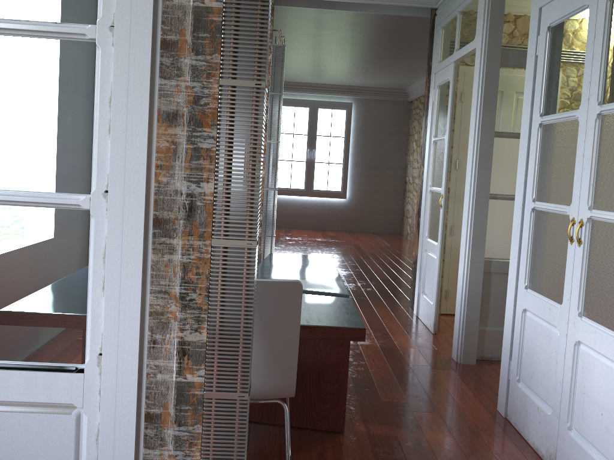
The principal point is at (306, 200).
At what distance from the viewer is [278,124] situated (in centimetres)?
441

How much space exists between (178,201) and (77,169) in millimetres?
280

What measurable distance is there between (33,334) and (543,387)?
2220 mm

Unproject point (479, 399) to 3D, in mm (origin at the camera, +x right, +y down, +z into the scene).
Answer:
(1009, 1162, 3098)

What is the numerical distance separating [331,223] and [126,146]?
9857 millimetres

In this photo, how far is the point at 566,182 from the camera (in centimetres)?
242

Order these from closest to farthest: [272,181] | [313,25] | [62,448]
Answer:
[62,448]
[272,181]
[313,25]

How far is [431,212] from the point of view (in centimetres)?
461

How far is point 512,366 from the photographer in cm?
283

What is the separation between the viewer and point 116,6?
4.33 feet

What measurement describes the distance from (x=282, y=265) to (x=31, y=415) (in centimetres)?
206

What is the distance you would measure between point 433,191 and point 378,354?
154 cm

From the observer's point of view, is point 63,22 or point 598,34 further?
point 598,34

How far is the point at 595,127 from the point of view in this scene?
2200 millimetres

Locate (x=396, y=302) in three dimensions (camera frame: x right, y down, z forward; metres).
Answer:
(0.89, 1.02, 5.30)

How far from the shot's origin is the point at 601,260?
2126mm

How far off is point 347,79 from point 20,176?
30.1 feet

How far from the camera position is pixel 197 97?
1332 millimetres

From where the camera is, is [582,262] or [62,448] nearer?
[62,448]

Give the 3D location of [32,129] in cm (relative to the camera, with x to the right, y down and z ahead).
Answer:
(-70, -18, 136)

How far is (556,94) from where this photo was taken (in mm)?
2563

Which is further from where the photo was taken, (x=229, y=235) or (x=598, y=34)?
(x=598, y=34)

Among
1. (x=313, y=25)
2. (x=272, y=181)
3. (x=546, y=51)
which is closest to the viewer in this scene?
(x=546, y=51)
